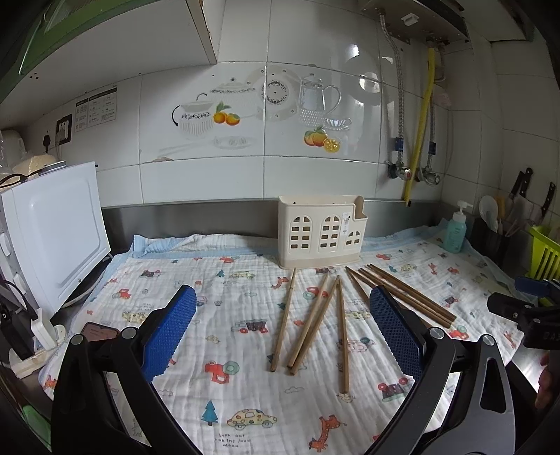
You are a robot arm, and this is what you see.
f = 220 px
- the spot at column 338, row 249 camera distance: 453 millimeters.
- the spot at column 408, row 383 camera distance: 181 millimeters.
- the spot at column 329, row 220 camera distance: 420 millimeters.
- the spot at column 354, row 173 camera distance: 568 millimeters.
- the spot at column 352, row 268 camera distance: 451 millimeters.
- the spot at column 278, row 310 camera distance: 330 millimeters.
